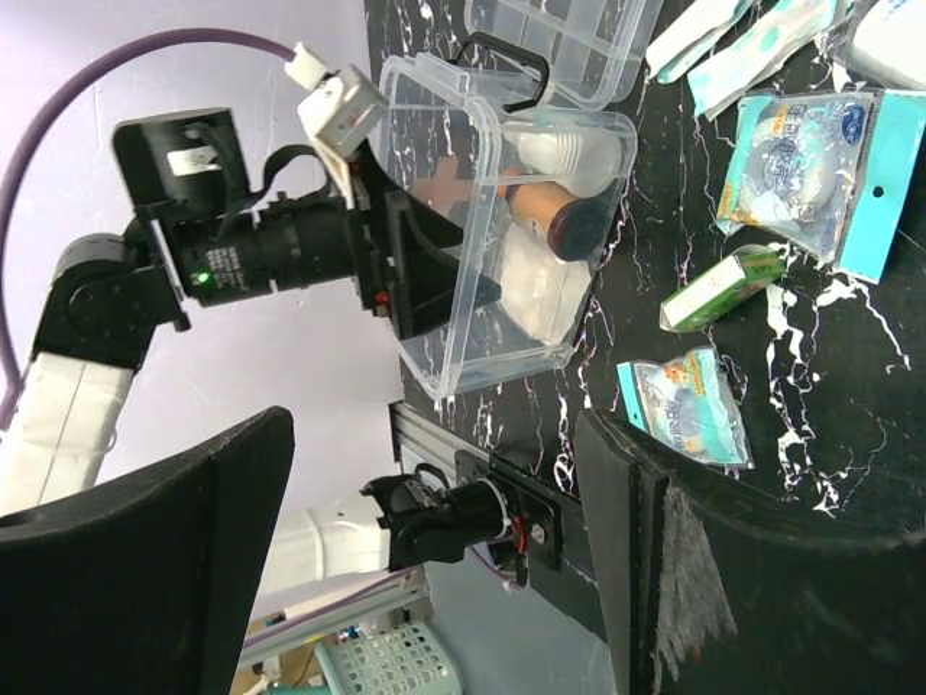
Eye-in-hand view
Relative to the small green box located at (754, 267), is the gripper on the right or the left in this photo? -> left
Which horizontal direction should the teal packet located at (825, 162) be moved so that it is in the centre of the image, not off to one side? -> left
Which direction in the image, down or up, should the teal packet be moved toward the small green box located at (754, 267)? -> down
